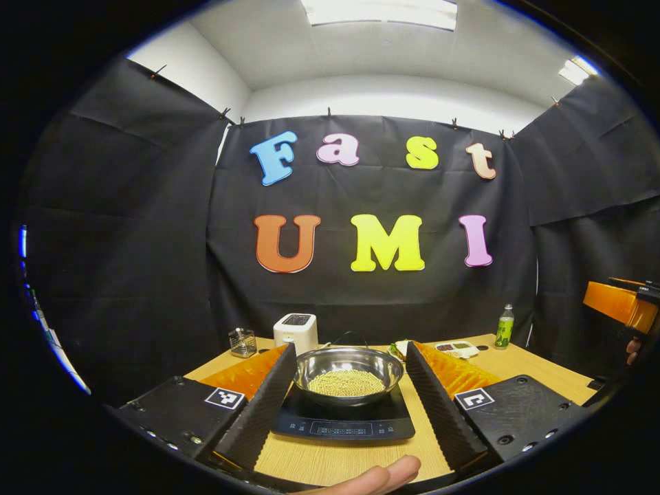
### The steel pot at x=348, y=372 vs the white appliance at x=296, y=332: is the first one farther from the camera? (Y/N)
N

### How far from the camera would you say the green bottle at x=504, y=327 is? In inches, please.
The green bottle at x=504, y=327 sits about 21.0 inches away.

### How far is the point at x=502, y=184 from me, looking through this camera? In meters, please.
Estimated at 0.825 meters.

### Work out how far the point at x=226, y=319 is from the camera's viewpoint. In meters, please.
0.961 meters from the camera.

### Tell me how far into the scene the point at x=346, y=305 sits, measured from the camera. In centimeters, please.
Close to 91.5 centimeters.

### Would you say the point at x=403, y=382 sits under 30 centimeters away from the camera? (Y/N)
N

